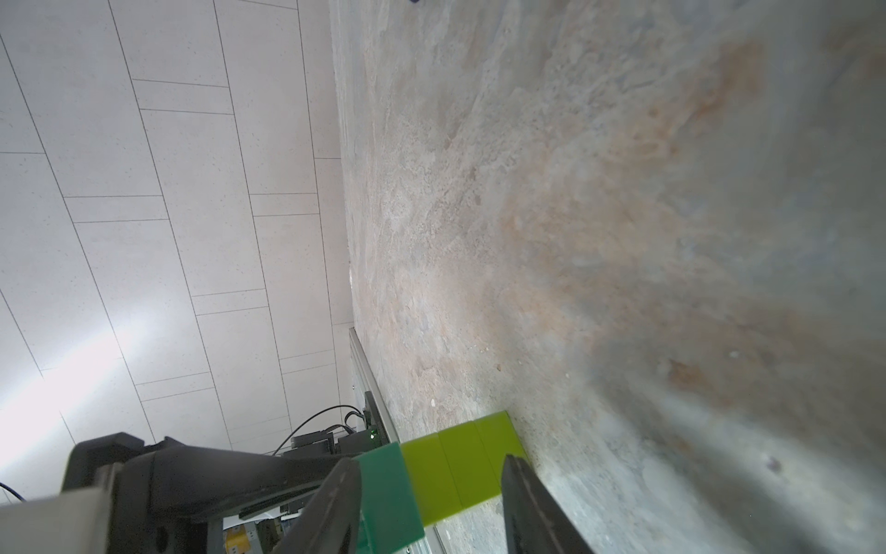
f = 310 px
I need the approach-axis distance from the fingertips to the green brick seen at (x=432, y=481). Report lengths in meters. Looks like 0.026 meters.
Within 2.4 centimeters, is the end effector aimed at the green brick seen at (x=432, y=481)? no
